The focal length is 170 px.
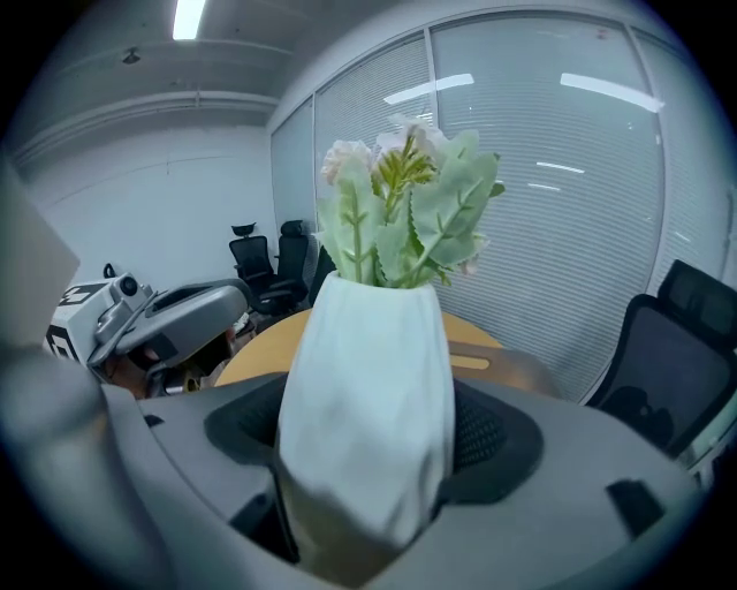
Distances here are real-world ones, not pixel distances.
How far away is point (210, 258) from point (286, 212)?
1190 millimetres

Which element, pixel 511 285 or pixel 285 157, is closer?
pixel 511 285

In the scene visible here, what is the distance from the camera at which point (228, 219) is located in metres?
1.784

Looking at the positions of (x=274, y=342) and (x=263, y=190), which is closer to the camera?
(x=274, y=342)

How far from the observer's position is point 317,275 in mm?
1321

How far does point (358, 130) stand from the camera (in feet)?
2.984

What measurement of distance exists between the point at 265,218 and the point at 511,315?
2.769 metres

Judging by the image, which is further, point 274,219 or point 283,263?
point 274,219

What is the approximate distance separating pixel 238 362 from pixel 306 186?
154.9 cm

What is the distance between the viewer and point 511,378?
0.209 metres

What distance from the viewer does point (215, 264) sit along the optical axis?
1818 millimetres

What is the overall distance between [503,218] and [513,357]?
66.0 cm

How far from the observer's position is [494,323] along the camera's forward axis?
2.512ft

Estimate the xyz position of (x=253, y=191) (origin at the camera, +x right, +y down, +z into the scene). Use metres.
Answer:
(-1.556, -1.321, 1.870)

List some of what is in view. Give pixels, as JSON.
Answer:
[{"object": "flowers", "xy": [403, 206]}, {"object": "vase", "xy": [370, 391]}]

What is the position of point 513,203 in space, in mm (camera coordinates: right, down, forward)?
(592, -367, 561)

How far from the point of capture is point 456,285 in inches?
33.73

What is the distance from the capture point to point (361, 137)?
0.918m
